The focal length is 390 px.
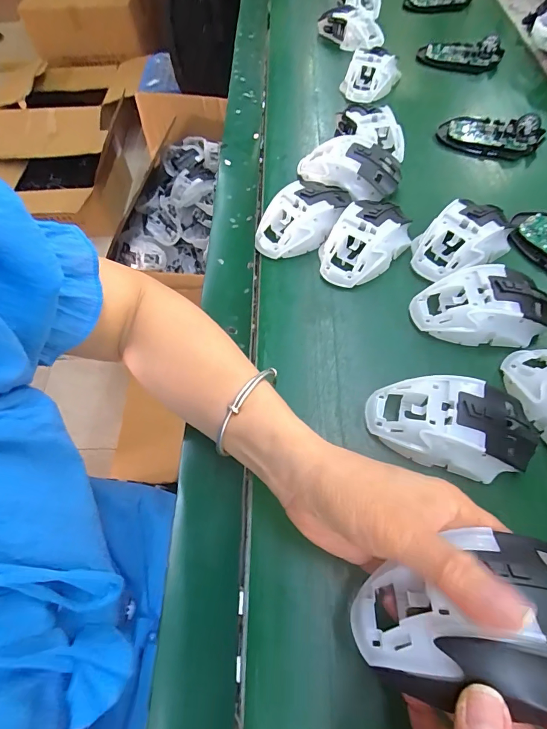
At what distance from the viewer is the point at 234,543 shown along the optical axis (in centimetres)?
27.0

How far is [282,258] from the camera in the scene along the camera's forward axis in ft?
1.316

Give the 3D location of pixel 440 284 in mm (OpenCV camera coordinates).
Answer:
(146, -71, 341)

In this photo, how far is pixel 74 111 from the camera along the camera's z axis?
1558 mm

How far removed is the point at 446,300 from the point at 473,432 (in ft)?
0.427

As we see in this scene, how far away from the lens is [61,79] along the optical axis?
172.0 cm

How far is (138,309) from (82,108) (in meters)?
1.715

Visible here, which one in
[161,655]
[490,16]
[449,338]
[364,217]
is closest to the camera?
[161,655]

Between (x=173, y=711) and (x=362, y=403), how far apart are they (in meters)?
0.233

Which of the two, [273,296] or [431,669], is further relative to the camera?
[273,296]

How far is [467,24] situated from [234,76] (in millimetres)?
437

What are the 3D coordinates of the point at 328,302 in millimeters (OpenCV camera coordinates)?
(52, -60, 373)

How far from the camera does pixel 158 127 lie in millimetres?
968

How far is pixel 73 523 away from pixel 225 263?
269 mm

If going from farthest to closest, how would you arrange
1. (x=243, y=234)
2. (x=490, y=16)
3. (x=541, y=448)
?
(x=490, y=16)
(x=243, y=234)
(x=541, y=448)

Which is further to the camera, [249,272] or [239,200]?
[239,200]

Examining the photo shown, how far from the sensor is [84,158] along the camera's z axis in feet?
4.673

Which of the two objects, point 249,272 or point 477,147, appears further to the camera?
point 477,147

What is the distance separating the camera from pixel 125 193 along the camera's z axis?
1.588 m

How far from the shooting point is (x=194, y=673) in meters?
0.231

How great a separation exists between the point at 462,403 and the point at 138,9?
85.02 inches

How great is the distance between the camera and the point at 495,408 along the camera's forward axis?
0.915 ft

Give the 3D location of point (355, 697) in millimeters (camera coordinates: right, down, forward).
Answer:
(48, 197, 227)
